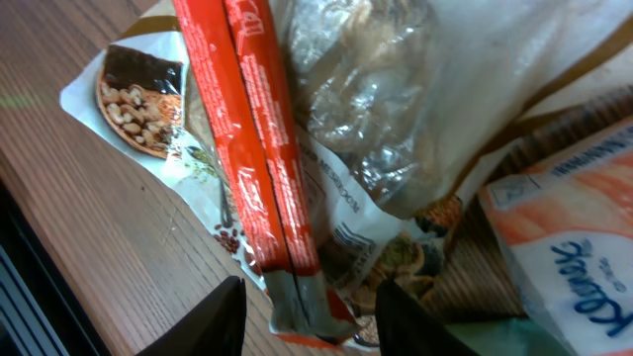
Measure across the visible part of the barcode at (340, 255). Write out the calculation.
Real size ≈ 1.4 cm
Edges: (324, 245), (362, 270)
Apparent size = √((362 - 324)² + (270 - 245)²) = 45 px
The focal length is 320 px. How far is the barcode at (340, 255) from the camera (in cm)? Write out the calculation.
Distance from the camera = focal length × real size / apparent size = 320 × 1.4 / 45 = 10.0 cm
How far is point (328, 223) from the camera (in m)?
0.10
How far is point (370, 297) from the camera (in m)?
0.10
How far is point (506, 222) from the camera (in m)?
0.08
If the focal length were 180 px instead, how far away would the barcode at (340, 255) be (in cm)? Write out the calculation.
Distance from the camera = focal length × real size / apparent size = 180 × 1.4 / 45 = 5.6 cm
